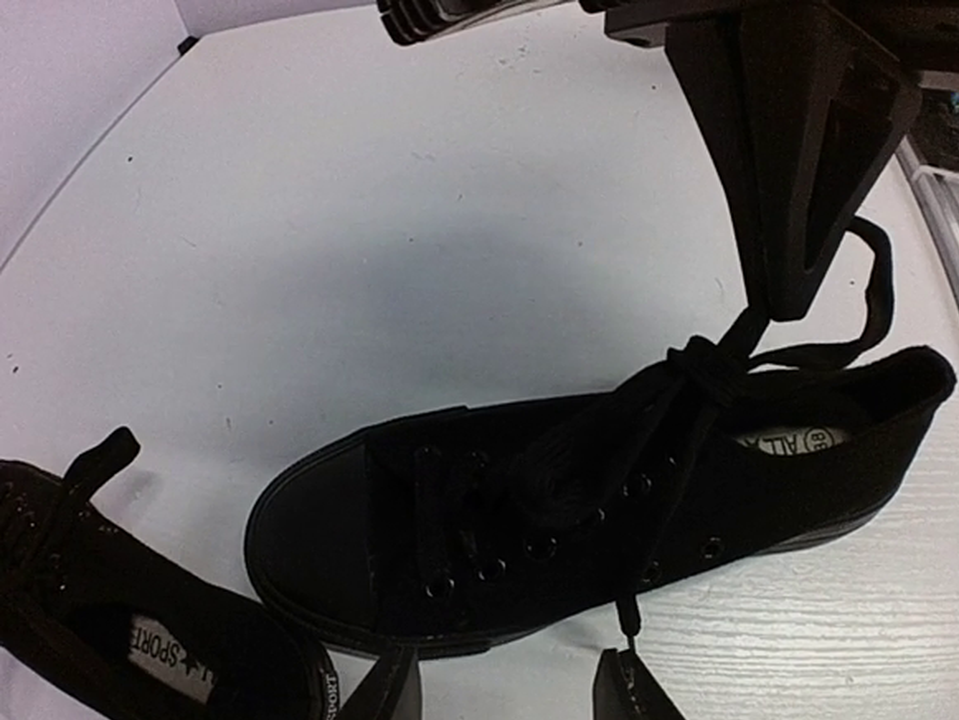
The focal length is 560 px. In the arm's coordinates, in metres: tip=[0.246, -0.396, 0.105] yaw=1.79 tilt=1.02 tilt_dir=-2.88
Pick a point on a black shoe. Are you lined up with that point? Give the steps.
Black shoe: at (174, 656)
Going straight down, the gripper lands at: (539, 689)
Gap right in the image ≈ -0.120 m
Gap up in the image ≈ -0.002 m
Image right, in the arm's axes = (cos(yaw), sin(yaw)) = (cos(1.79), sin(1.79)) = (-0.217, 0.976)
Image up, in the arm's axes = (-sin(yaw), cos(yaw)) = (-0.976, -0.217)
Move = gap right × image right + gap up × image up = -0.120 × (-0.217, 0.976) + (-0.002) × (-0.976, -0.217) = (0.028, -0.117) m
Target = tip + move = (0.246, -0.396) + (0.028, -0.117) = (0.274, -0.513) m
Distance to move = √(0.028² + (-0.117)²) = 0.120 m
Lined up (within 0.02 m)? 0.120 ≥ 0.02, so no
